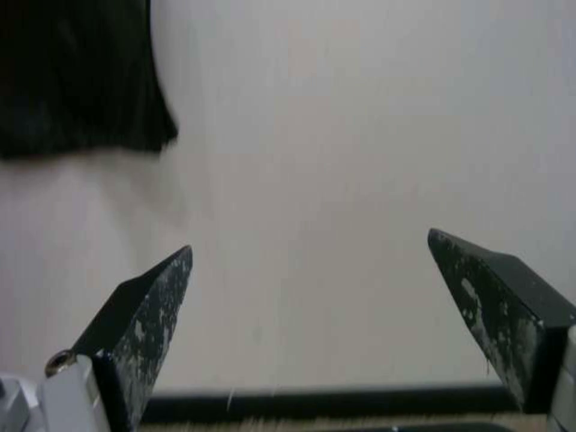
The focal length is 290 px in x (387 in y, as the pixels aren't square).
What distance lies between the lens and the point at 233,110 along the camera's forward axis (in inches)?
16.20

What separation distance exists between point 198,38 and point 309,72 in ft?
0.50

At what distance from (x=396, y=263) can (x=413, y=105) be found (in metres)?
0.19

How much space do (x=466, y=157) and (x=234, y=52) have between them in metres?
0.36

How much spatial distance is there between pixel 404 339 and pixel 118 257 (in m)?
0.51

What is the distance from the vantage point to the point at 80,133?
0.40 metres

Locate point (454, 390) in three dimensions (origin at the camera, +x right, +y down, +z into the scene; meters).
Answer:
(0.335, 0.258, 0.582)

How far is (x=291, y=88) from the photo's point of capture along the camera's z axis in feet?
1.34

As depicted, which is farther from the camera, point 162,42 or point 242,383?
point 242,383

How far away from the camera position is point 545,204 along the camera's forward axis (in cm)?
47.7

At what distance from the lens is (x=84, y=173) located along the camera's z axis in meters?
0.43

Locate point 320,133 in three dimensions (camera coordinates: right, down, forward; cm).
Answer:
(4.8, -9.3, 42.6)

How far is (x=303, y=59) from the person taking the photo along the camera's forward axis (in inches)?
15.65

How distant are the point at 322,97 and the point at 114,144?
0.951 feet

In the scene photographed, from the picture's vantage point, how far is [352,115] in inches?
16.59

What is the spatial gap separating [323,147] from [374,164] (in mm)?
81

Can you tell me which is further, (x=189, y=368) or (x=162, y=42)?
(x=189, y=368)

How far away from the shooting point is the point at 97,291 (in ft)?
1.61

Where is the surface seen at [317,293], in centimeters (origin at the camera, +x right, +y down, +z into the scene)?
(5.0, 9.6, 50.3)

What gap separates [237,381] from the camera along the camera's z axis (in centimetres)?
55.5
